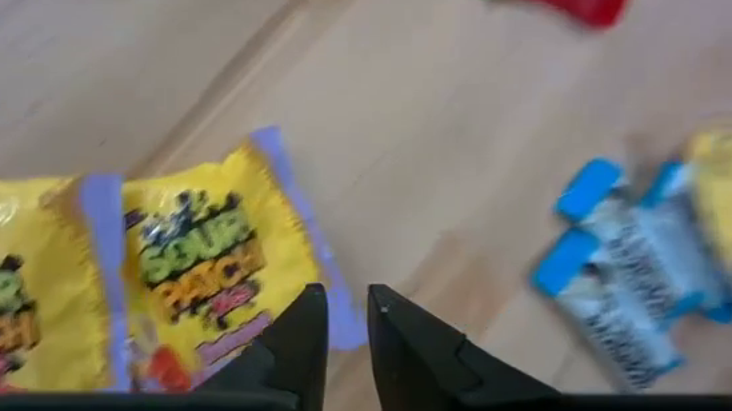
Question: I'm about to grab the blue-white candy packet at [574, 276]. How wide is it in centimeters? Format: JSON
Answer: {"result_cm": 2.8}

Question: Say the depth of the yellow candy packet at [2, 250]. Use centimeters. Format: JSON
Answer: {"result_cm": 11.5}

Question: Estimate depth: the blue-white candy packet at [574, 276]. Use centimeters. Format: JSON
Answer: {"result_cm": 18.2}

